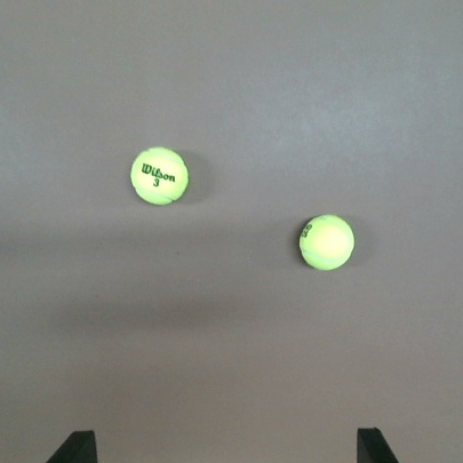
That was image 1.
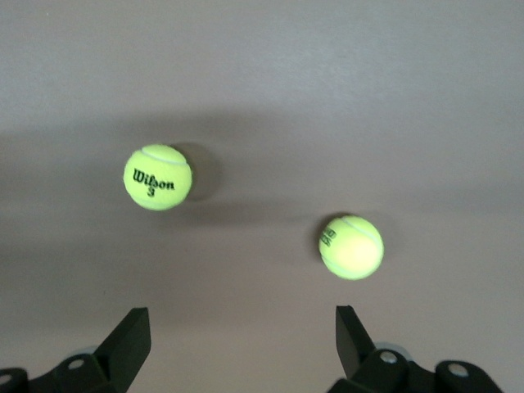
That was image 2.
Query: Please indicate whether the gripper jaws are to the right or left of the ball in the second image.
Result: Right
